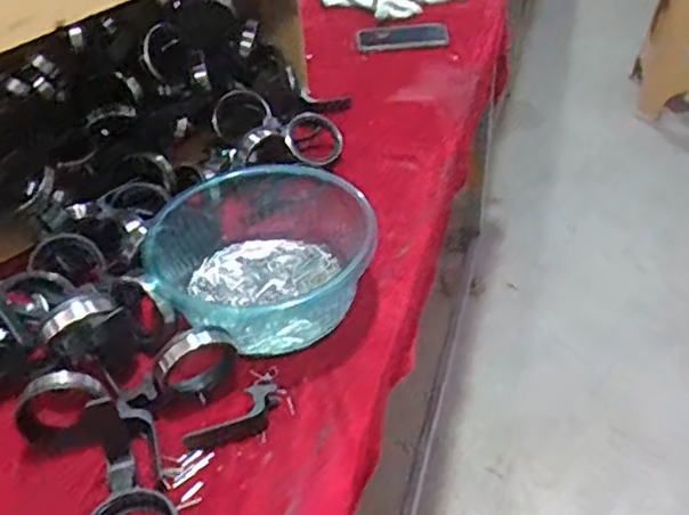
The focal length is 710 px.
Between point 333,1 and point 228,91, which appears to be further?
point 333,1

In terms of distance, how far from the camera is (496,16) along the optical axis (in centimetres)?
150.9

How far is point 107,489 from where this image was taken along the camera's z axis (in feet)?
1.834

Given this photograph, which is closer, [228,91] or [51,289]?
[51,289]

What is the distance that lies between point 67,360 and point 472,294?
5.149ft

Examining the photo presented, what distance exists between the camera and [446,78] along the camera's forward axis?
1.136 m

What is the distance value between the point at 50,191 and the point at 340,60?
2.771 feet

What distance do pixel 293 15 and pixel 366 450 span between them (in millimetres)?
653

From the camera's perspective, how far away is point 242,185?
81.4 centimetres

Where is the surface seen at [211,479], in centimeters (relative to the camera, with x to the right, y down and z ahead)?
(-10.8, 18.0, 57.4)

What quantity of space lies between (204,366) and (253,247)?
0.656 ft

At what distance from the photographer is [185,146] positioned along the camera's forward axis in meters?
0.927

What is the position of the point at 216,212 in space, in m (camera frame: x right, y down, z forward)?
(-0.150, -0.053, 0.827)

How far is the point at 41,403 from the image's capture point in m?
0.595

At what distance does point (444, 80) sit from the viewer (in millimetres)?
1135

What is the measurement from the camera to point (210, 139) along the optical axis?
92.9cm

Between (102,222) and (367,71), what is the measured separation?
2.570 ft

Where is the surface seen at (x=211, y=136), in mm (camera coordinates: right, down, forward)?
(-175, -160, 929)

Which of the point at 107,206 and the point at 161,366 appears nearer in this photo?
the point at 161,366

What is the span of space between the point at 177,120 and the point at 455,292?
1.284m

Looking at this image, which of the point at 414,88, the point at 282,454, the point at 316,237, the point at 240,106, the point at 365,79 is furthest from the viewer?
the point at 365,79

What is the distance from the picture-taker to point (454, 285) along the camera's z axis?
202.4 centimetres

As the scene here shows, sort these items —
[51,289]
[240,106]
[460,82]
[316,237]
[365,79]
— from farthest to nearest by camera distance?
[365,79] > [460,82] > [240,106] > [316,237] > [51,289]
